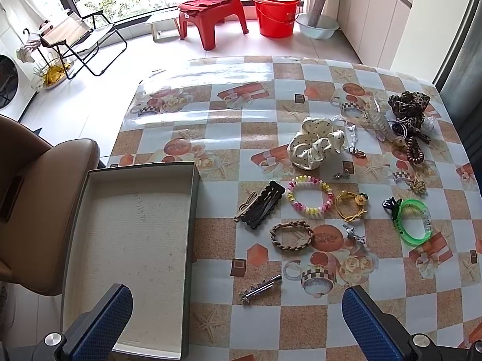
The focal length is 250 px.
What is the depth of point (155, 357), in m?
0.275
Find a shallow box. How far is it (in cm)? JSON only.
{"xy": [134, 219], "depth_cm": 38.5}
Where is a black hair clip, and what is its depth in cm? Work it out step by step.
Position in the image: (263, 205)
Edges: (246, 223), (280, 184)
Size in pixels = √((280 - 246)² + (223 - 184)²) = 52 px
Real size ≈ 7.9 cm
Depth = focal length · real size / size in pixels = 250 · 7.9 / 52 = 38.0 cm
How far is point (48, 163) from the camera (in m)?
0.629
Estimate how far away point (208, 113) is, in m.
0.463
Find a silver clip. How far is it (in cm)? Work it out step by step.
Position in the image: (254, 291)
Edges: (241, 301), (280, 275)
Size in pixels = √((280 - 241)² + (301 - 275)²) = 47 px
Real size ≈ 6.3 cm
Depth = focal length · real size / size in pixels = 250 · 6.3 / 47 = 33.5 cm
